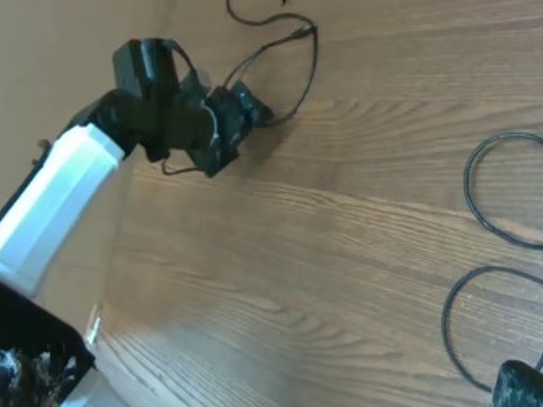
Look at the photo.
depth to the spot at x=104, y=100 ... 528 millimeters.
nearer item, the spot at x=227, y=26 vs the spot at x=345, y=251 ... The spot at x=345, y=251.
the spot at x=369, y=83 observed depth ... 668 millimeters.
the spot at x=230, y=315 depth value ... 770 millimeters.
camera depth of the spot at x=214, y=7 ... 939 millimeters.
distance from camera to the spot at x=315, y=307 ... 666 millimeters.
